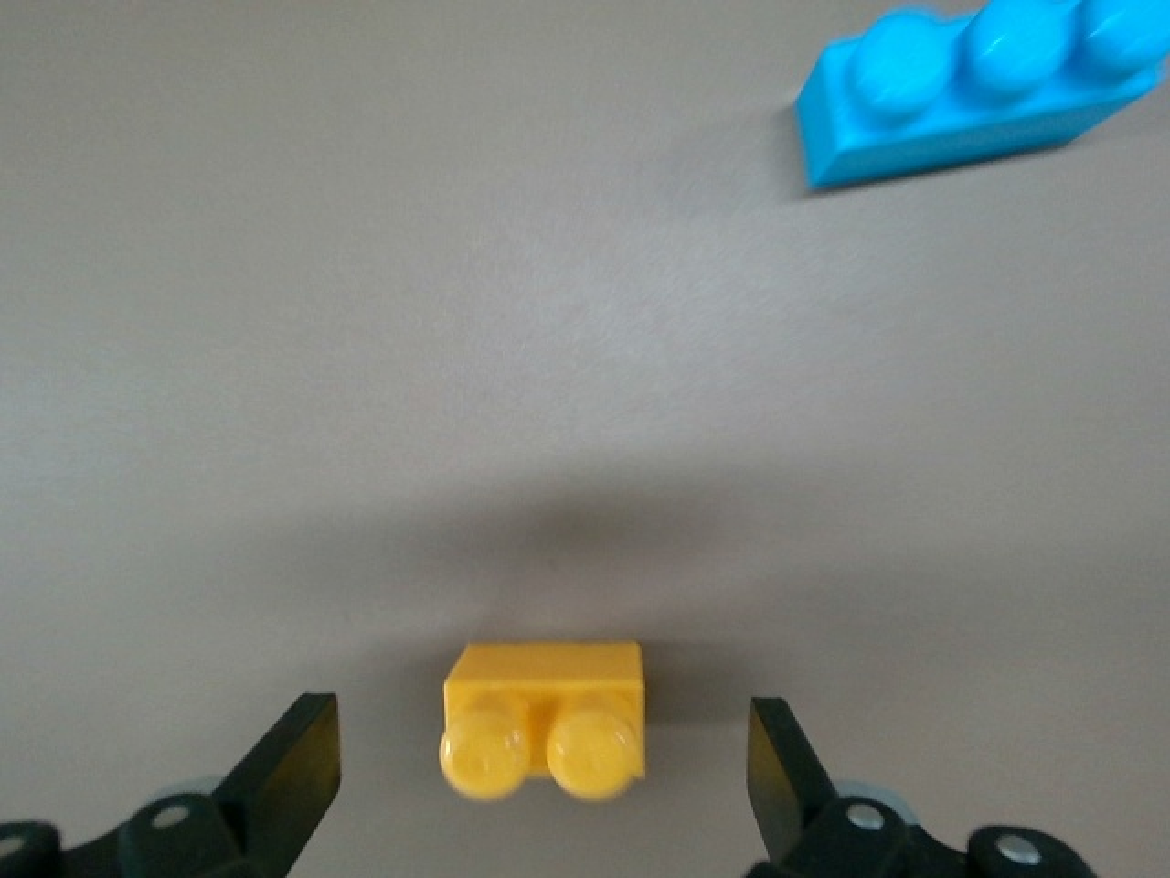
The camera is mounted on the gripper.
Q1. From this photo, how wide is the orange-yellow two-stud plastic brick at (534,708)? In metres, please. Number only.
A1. 0.058

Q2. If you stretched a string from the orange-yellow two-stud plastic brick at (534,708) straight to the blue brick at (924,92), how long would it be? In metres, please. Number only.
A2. 0.208

